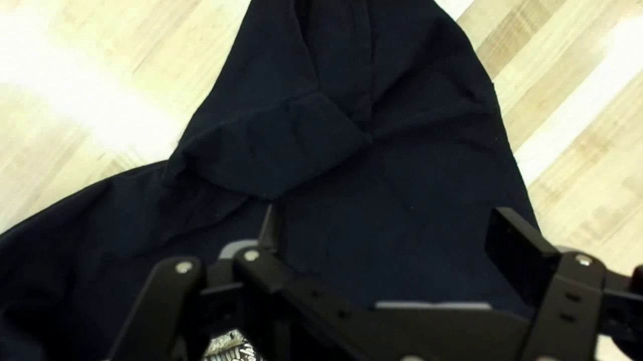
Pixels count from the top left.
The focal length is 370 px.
**Question:** Tell me the distance from the viewpoint to the point at (55, 192).
Options: 18.8cm | 29.9cm | 47.5cm
**Answer:** 29.9cm

**Question:** From the camera, how far is the point at (257, 219)?
Options: 44.6cm | 29.3cm | 12.6cm | 19.3cm
**Answer:** 29.3cm

**Question:** Quick check: how far is the point at (415, 188) from the point at (55, 192)?
Options: 16.7cm | 28.9cm | 49.9cm | 9.7cm
**Answer:** 28.9cm

